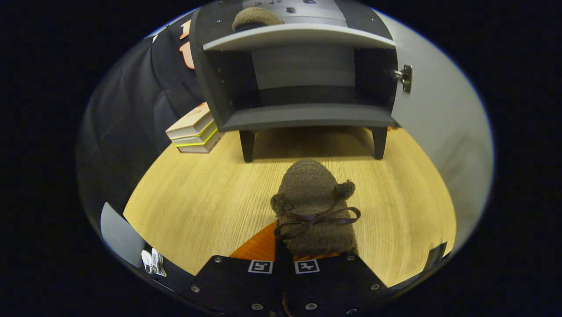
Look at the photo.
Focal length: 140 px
Pick the nearer of the shoe cabinet seen at (x=303, y=116) and the orange mat seen at (x=258, y=246).
orange mat
Give the depth of pixel (x=275, y=74) relative to the camera. (in millimeters) Leave out the unit.
409
Tell me how far into the scene pixel (x=237, y=189) sits, measured from the camera. (in millimeters) Leave out the unit.
291
